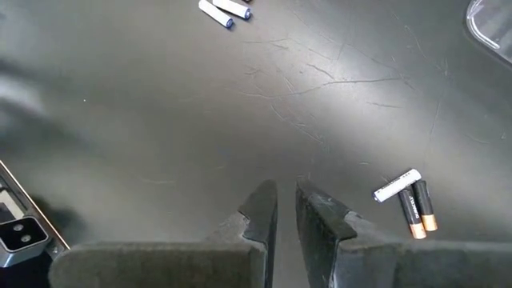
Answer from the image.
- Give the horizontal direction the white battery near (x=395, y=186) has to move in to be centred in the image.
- Left
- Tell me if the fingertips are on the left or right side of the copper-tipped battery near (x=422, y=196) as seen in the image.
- Left
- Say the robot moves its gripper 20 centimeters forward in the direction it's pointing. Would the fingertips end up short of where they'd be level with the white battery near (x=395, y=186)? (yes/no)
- No
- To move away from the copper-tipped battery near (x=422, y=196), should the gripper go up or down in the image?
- Up
